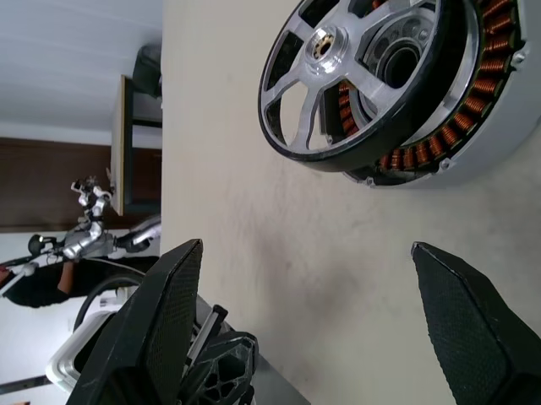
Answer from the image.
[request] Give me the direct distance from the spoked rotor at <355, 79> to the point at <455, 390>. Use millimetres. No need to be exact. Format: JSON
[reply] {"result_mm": 92}
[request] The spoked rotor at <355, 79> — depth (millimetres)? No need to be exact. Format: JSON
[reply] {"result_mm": 110}
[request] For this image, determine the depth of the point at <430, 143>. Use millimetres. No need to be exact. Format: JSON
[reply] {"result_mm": 117}
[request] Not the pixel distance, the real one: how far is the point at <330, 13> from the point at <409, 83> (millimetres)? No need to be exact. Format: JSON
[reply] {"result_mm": 50}
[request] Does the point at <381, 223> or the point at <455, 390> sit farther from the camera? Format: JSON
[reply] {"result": "point at <381, 223>"}
